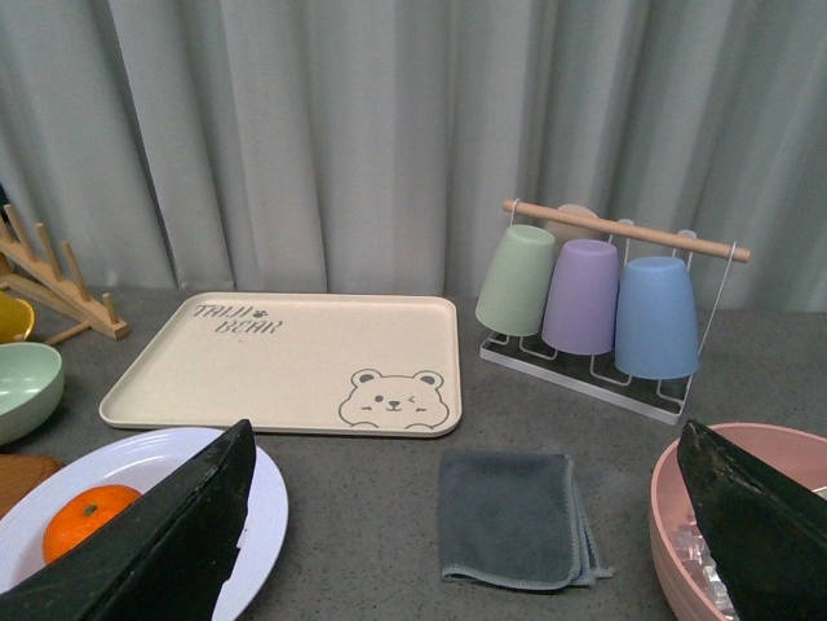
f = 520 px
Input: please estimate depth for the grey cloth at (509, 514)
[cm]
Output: 42.9 cm
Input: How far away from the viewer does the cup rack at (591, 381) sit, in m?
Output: 0.591 m
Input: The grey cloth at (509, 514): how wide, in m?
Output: 0.124 m
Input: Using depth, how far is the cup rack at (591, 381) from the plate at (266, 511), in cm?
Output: 37.9 cm
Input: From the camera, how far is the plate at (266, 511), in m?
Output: 0.405 m
